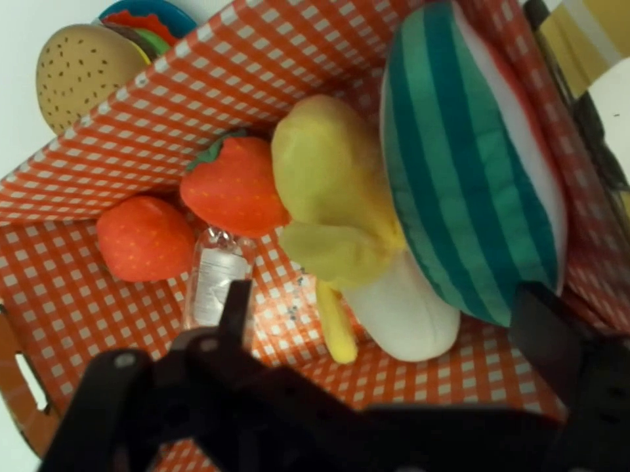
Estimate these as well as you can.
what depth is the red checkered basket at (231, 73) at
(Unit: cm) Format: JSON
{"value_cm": 17.6}
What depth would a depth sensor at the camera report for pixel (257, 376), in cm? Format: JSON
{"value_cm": 9.7}
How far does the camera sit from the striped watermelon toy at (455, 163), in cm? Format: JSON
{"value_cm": 15.3}
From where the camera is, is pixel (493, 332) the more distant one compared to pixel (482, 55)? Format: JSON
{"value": true}
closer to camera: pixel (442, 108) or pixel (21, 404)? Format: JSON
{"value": "pixel (442, 108)"}
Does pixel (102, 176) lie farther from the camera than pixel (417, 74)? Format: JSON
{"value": true}
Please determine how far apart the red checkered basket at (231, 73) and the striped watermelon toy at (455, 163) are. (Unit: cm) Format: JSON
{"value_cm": 8.6}
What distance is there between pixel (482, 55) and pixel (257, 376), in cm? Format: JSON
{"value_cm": 11.9}
